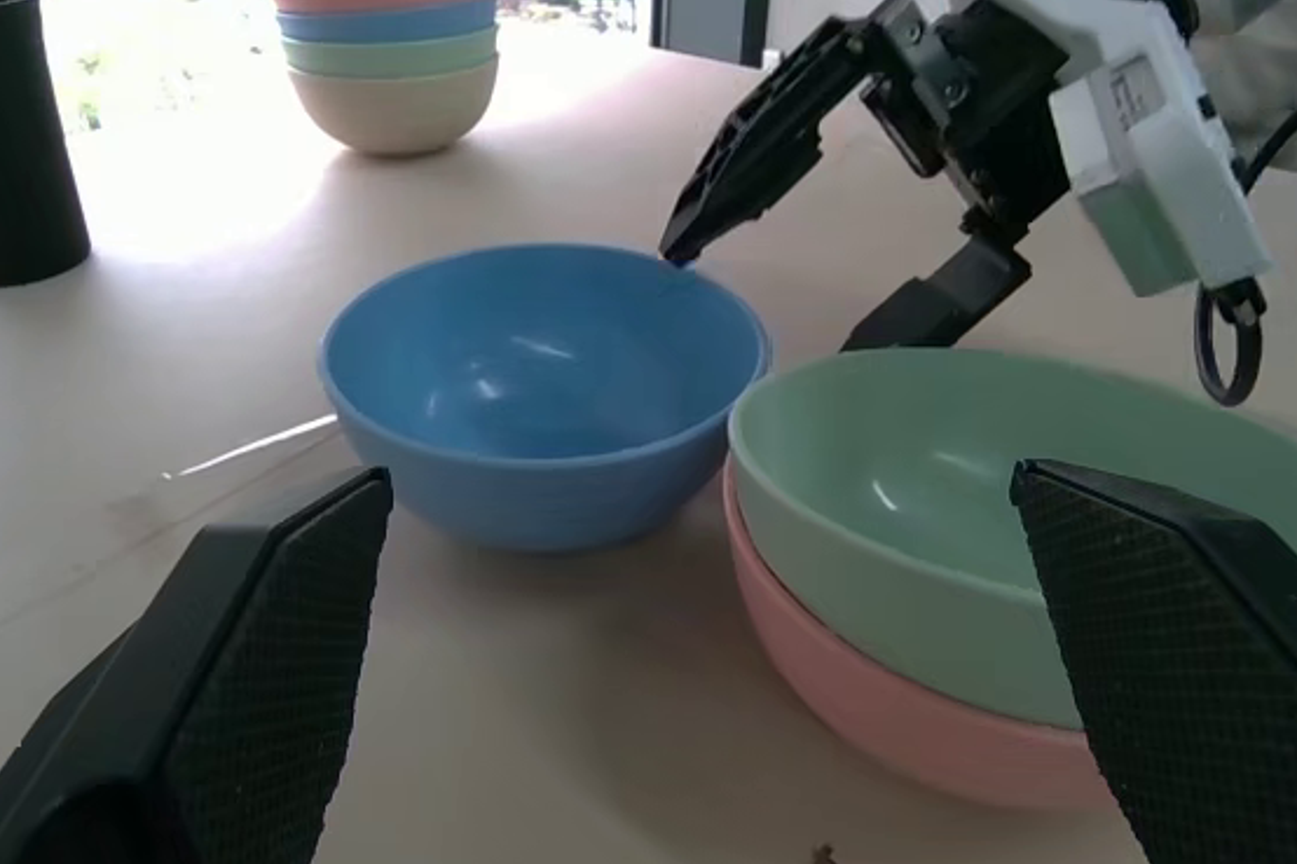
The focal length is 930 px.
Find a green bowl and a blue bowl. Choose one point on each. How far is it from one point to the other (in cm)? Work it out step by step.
Green bowl: at (436, 57), depth ≈ 51.8 cm
Blue bowl: at (544, 392), depth ≈ 33.4 cm
Difference across the image ≈ 20.9 cm
Depth difference = 51.8 - 33.4 = 18.4 cm
Straight-line distance = √(difference across the image² + depth difference²) = √(20.9² + 18.4²) = 27.8 cm
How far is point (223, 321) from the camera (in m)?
0.399
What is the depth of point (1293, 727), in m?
0.062
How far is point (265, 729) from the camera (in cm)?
6.9
